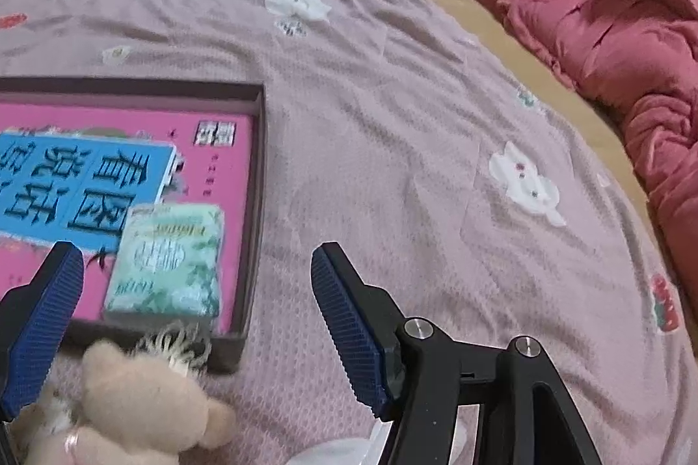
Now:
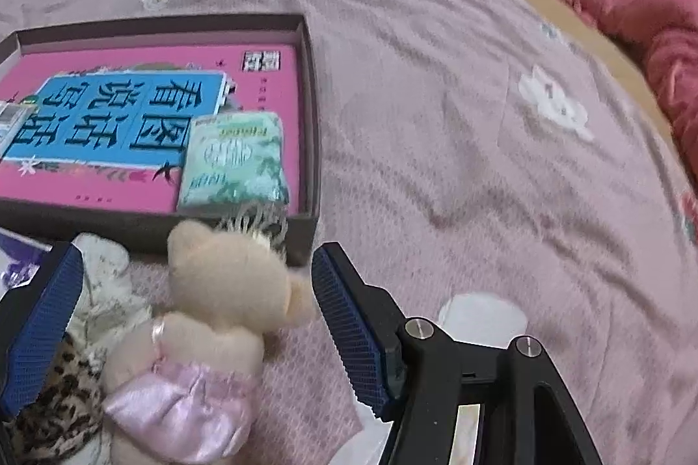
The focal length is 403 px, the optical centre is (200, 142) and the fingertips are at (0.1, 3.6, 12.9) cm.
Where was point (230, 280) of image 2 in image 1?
[142, 408]
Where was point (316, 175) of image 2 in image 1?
[252, 284]
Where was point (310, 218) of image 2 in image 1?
[237, 337]
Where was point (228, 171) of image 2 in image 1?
[157, 278]
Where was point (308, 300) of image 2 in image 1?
[225, 421]
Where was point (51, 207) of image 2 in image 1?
out of view
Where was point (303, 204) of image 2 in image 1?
[236, 317]
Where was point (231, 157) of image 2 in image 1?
[163, 260]
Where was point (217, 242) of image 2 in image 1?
[130, 370]
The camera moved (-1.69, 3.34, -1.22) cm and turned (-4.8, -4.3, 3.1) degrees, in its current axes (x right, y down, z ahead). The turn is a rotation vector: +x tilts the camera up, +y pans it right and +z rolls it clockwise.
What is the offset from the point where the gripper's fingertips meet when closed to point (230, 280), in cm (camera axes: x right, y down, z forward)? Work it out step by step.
In image 1: (142, 408)
Lens distortion: too large to triangulate
Estimated depth ≈ 13.5 cm
Right of the camera ≈ 1.0 cm
Down from the camera ≈ 4.8 cm
From the fingertips = (right, down, depth) - fingertips = (1.0, 4.8, 13.5) - (0.1, 3.6, 12.9) = (0.9, 1.2, 0.6) cm
Is that point where the fingertips would close? maybe
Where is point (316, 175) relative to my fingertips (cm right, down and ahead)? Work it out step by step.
In image 1: (252, 284)
Lens distortion: too large to triangulate
Estimated depth ≈ 18.6 cm
Right of the camera ≈ 5.5 cm
Down from the camera ≈ 1.6 cm
From the fingertips = (right, down, depth) - fingertips = (5.5, 1.6, 18.6) - (0.1, 3.6, 12.9) = (5.4, -2.0, 5.7) cm
Is that point where the fingertips would close? no
